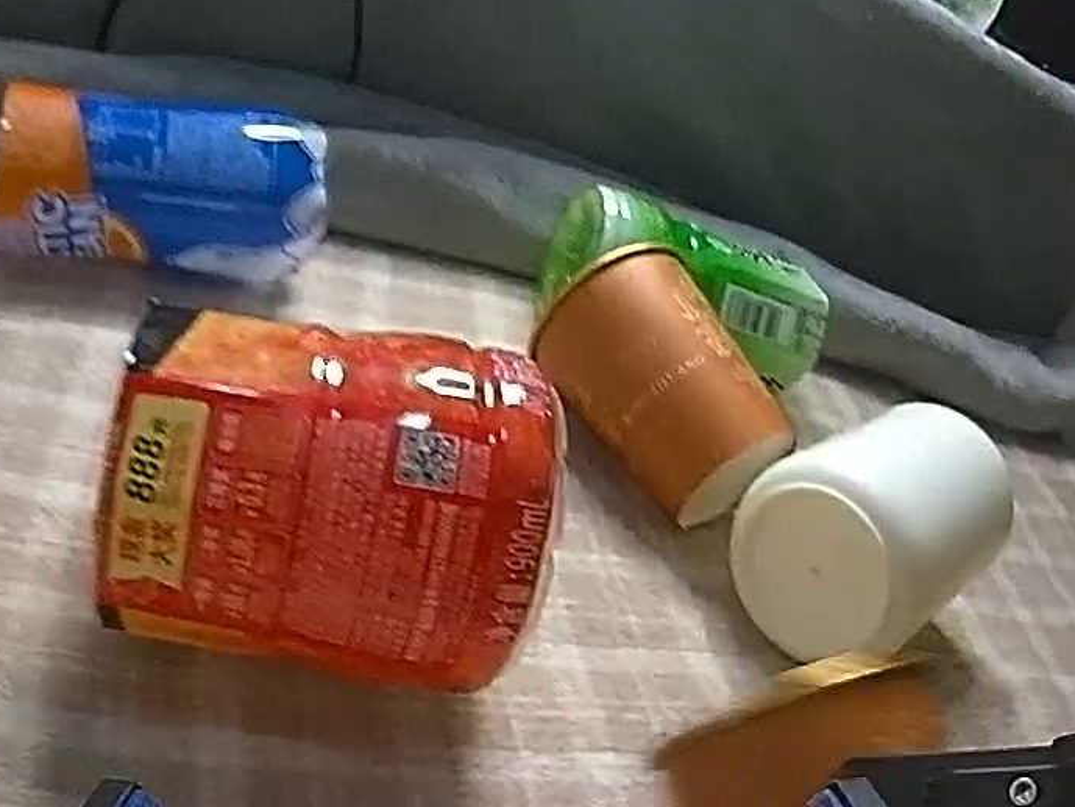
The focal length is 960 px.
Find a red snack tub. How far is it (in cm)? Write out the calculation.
Position in the image: (334, 500)
Edges: (106, 454), (551, 535)
Size in pixels = sqrt((551 - 106)^2 + (535 - 454)^2) = 452 px
True size: about 9.2 cm
Distance = focal length * true size / size in pixels = 960 * 9.2 / 452 = 19.5 cm
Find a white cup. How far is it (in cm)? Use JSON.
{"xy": [855, 534], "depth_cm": 26.6}
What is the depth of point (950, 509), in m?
0.279
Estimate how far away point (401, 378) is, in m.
0.199
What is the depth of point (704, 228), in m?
0.391
